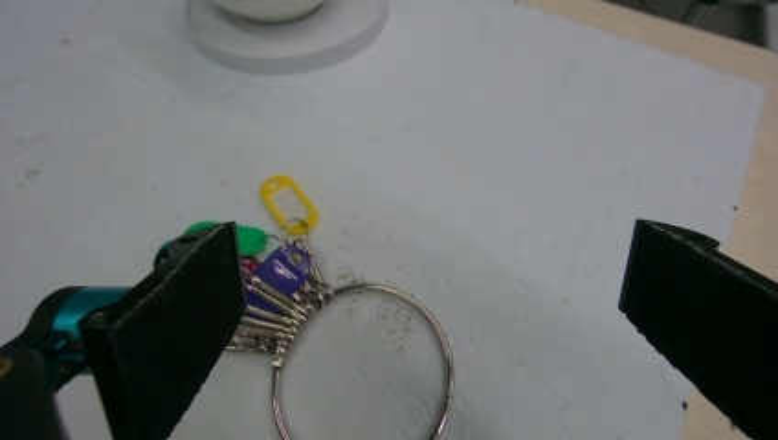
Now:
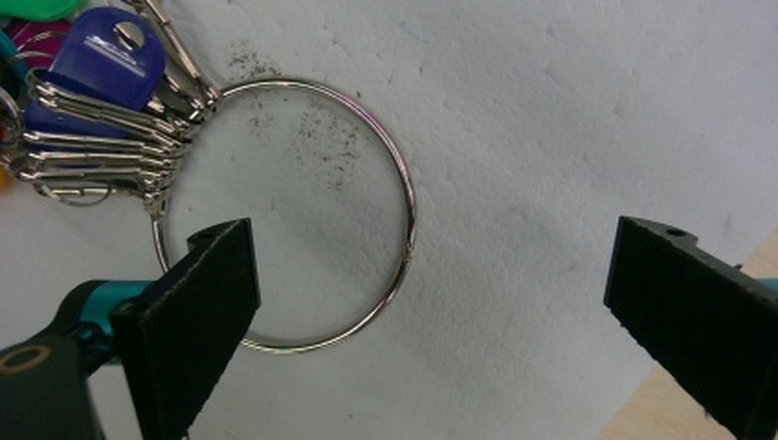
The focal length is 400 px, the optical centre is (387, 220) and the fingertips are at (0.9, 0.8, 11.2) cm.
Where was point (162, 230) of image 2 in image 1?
[278, 379]
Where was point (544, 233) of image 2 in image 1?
[541, 380]
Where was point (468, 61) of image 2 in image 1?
[474, 276]
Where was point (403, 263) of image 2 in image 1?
[446, 402]
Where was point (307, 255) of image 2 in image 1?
[377, 400]
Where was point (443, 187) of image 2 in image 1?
[468, 350]
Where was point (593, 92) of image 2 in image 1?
[548, 291]
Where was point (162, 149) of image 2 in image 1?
[294, 322]
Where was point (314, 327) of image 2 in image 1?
out of view
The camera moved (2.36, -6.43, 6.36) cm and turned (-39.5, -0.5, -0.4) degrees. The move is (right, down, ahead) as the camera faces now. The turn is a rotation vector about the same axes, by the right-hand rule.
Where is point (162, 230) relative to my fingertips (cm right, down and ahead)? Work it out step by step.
Same point in image 1: (278, 379)
Lens distortion: small
Corrected for the turn = (278, 379) rotated by (39.5, 0.5, 0.4) degrees = (284, 91)
Disparity in y = 91 - 230 = -139 px
Pixels from centre = 91 - 220 = -129 px
Depth = (focal length · move down - pixels from centre · move ahead) / disparity = (400 · (-6.43) - (-129) · 6.36) / (-139) = (-2572 - (-820.44)) / (-139) = -1751.56 / (-139) = 12.6 cm
Right of the camera = (x - centre x) · depth / focal length = (162 - 387) · 12.6 / 400 = -7.1 cm
Down from the camera = (y - centre y) · depth / focal length = (230 - 220) · 12.6 / 400 = 0.3 cm
From the fingertips = (right, down, depth) - fingertips = (-7.1, 0.3, 12.6) - (0.9, 0.8, 11.2) = (-8.0, -0.5, 1.4) cm
Between the fingers? no
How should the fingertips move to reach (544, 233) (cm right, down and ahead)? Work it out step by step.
Same point in image 1: (541, 380)
Lens distortion: small
Corrected for the turn = (541, 380) rotated by (39.5, 0.5, 0.4) degrees = (541, 93)
Disparity in y = 93 - 233 = -140 px
Pixels from centre = 93 - 220 = -127 px
Depth = (focal length · move down - pixels from centre · move ahead) / disparity = (400 · (-6.43) - (-127) · 6.36) / (-140) = (-2572 - (-807.72)) / (-140) = -1764.28 / (-140) = 12.6 cm
Right of the camera = (x - centre x) · depth / focal length = (544 - 387) · 12.6 / 400 = 4.9 cm
Down from the camera = (y - centre y) · depth / focal length = (233 - 220) · 12.6 / 400 = 0.4 cm
From the fingertips = (right, down, depth) - fingertips = (4.9, 0.4, 12.6) - (0.9, 0.8, 11.2) = (4.0, -0.4, 1.4) cm
Between the fingers? maybe
